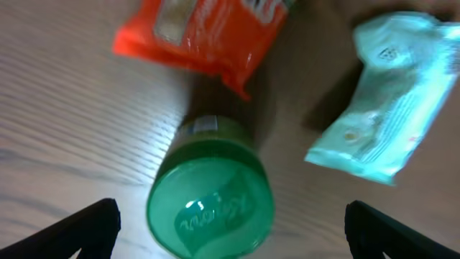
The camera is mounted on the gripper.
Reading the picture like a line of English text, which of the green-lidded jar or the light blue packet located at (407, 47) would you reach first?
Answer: the green-lidded jar
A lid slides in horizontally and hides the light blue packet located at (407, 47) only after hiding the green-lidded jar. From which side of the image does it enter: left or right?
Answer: left
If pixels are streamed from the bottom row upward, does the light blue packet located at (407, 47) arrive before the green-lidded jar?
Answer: no
